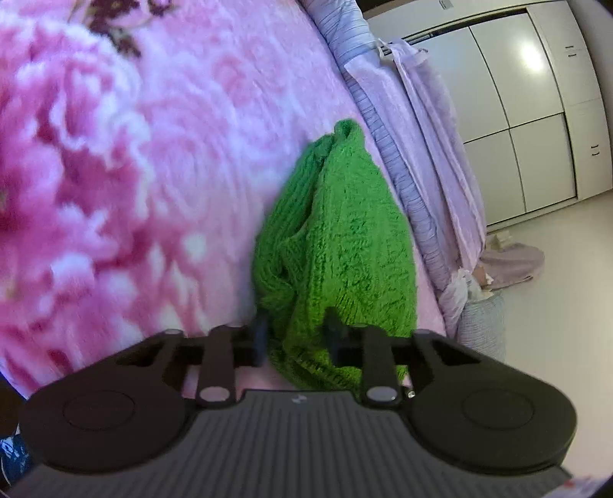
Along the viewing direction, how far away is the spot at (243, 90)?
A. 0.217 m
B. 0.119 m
A

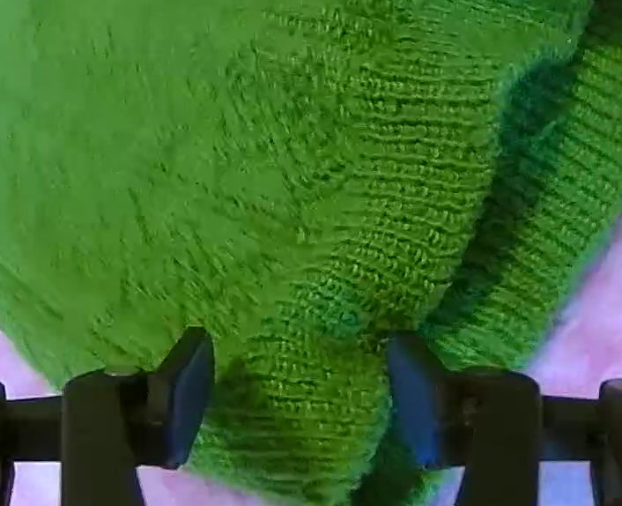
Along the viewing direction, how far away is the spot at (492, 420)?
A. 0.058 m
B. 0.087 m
B

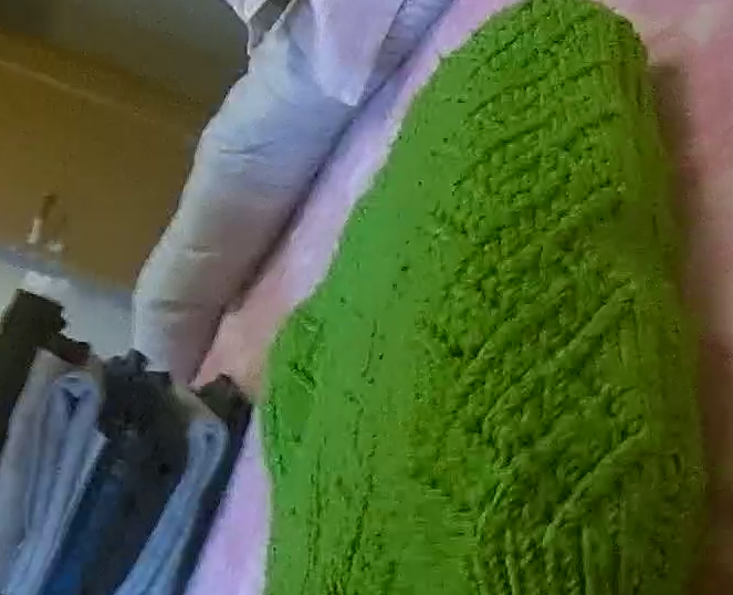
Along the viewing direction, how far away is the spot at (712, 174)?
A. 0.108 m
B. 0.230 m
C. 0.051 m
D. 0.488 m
B

